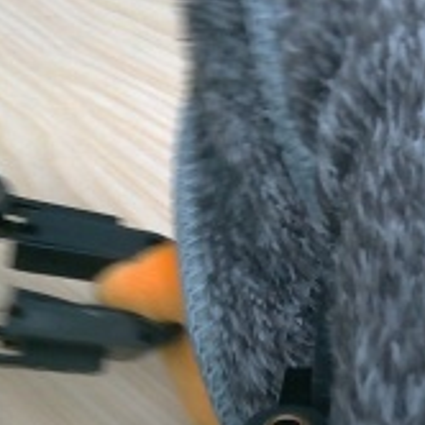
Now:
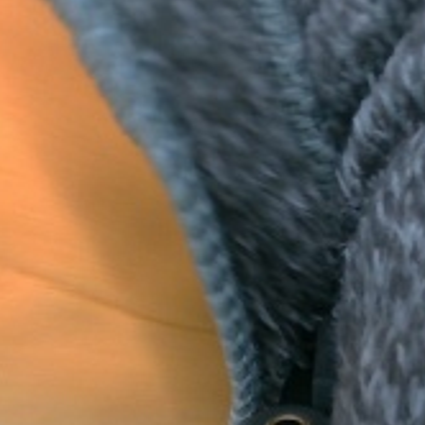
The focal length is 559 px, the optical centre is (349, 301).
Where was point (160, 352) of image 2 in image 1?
out of view
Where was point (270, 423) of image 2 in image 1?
on the gripper
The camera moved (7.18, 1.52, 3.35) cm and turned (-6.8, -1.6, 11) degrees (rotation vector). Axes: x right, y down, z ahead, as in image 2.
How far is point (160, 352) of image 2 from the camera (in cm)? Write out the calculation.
Match in image 1: out of view, so can't triangulate
Depth by eye ≈ 14.7 cm
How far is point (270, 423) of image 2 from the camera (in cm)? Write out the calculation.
Match in image 1: it moves with the camera, so can't triangulate
Depth by eye ≈ 7.8 cm
